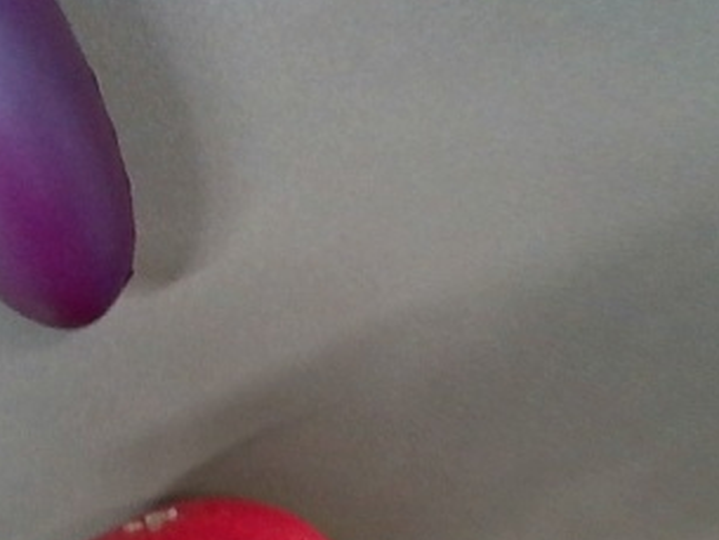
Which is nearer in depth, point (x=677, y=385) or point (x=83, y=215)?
point (x=83, y=215)
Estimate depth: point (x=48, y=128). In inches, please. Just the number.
5.4
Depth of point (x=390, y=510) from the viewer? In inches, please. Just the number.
7.8
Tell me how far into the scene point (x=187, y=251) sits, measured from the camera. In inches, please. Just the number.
7.1
